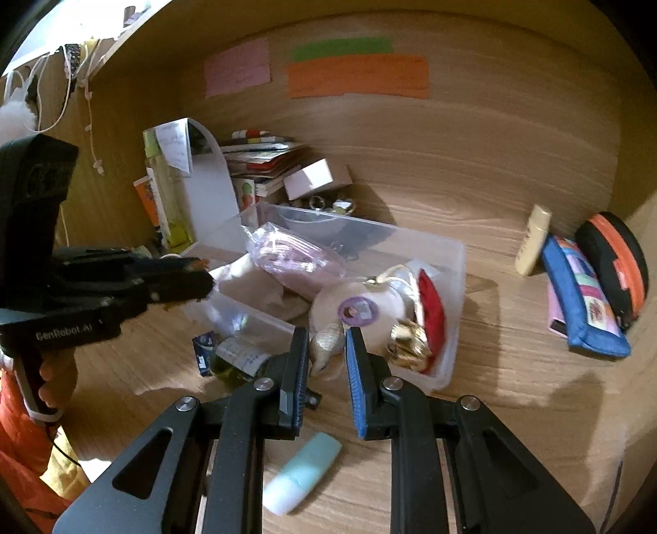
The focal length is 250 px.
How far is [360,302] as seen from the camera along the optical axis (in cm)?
18.2

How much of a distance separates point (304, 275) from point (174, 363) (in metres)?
0.170

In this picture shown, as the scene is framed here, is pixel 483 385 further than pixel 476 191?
No

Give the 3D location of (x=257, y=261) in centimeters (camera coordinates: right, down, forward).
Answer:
(-5.3, -0.9, 19.5)

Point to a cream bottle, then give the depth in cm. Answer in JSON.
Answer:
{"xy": [534, 240], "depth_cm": 24.8}

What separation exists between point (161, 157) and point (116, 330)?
0.329 m

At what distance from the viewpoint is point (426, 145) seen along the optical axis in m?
0.296

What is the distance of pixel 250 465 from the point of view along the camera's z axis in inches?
1.81

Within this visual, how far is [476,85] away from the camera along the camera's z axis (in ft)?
0.696

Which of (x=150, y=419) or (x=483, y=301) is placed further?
(x=483, y=301)

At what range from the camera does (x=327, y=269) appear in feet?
0.612

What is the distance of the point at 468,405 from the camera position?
6.3cm

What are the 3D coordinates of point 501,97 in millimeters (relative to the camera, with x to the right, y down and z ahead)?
(227, -225, 206)

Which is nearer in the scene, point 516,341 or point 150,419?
point 150,419

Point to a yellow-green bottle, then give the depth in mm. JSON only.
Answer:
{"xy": [238, 362], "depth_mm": 176}

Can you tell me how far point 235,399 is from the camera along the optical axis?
0.069 metres

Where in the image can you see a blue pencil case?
(583,304)

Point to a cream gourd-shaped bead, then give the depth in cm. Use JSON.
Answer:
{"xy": [327, 347], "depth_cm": 12.0}

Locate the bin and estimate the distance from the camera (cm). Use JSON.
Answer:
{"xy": [452, 312], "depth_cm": 15.8}

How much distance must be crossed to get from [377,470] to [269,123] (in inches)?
18.39

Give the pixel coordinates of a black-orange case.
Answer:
(616, 259)

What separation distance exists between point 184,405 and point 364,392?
58 millimetres

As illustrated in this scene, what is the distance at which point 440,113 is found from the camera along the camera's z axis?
26.0 centimetres
